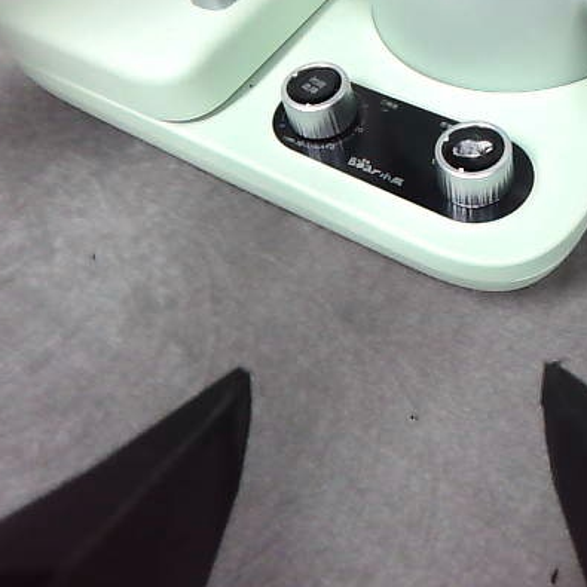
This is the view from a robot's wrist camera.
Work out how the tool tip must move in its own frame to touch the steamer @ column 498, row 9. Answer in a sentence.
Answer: The hand-frame displacement from the fingertips to the steamer @ column 498, row 9 is 2 in to the right, 2 in up and 8 in forward.
